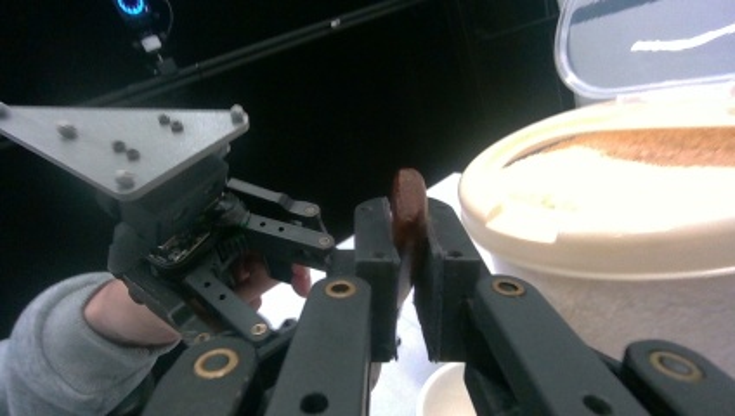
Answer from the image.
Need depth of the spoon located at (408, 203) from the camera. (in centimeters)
approx. 9.1cm

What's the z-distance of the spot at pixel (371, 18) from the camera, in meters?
approx. 1.248m

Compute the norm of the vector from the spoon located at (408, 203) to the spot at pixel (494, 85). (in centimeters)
approx. 153.2cm

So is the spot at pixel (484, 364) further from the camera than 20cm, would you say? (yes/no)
no

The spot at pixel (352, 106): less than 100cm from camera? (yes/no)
no

